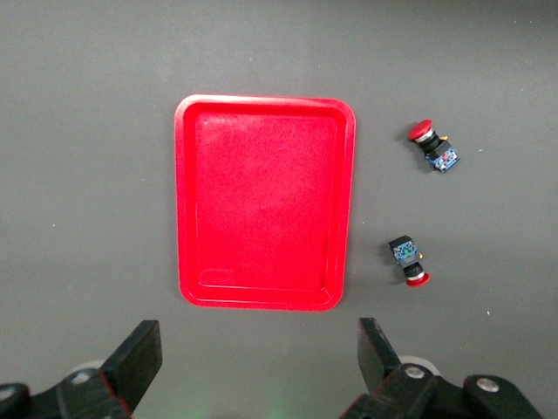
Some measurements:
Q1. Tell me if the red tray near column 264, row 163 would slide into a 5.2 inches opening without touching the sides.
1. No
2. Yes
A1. 1

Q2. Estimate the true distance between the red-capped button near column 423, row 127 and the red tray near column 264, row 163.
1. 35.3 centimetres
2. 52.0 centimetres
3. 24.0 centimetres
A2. 3

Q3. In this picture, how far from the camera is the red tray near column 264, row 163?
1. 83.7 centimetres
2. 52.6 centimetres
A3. 2

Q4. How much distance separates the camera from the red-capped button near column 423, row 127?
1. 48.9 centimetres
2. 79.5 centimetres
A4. 1

